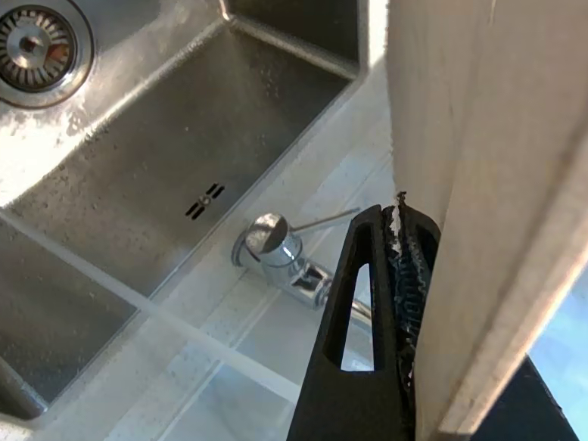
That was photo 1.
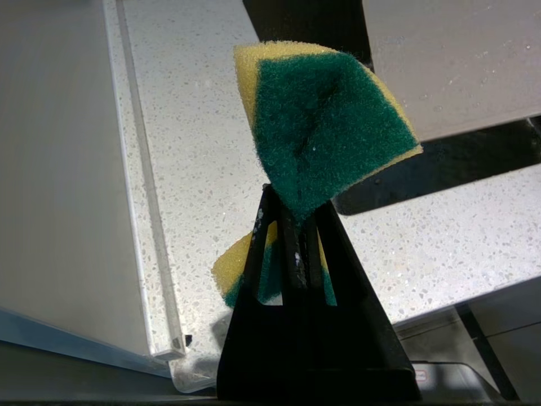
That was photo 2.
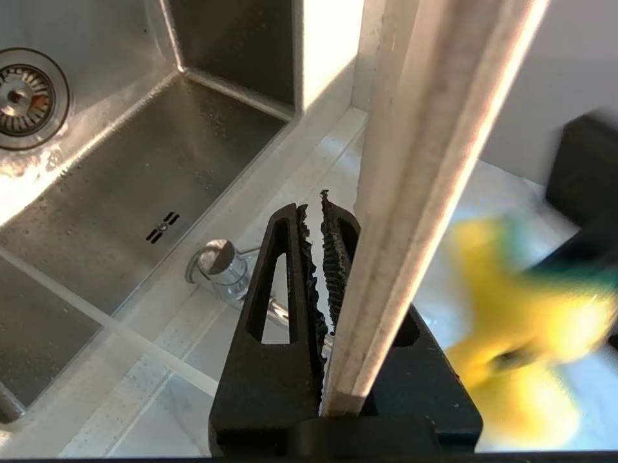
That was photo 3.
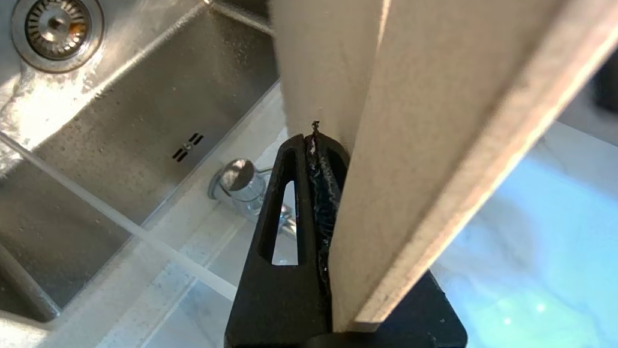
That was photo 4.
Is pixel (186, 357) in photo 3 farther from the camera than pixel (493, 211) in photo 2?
yes
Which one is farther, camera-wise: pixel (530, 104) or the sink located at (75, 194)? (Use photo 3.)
pixel (530, 104)
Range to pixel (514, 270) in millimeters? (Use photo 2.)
313 millimeters
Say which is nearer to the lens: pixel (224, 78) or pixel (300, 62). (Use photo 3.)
pixel (300, 62)
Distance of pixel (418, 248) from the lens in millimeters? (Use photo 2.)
323 millimeters
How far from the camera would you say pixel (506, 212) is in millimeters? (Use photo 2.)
338 millimeters
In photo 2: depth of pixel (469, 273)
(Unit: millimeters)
312 millimeters
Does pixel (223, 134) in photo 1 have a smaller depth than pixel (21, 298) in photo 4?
no
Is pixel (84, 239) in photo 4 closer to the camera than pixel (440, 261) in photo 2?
no
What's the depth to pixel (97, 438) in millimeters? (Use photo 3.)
456 millimeters
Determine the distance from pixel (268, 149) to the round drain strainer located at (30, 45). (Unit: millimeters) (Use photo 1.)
248 millimeters
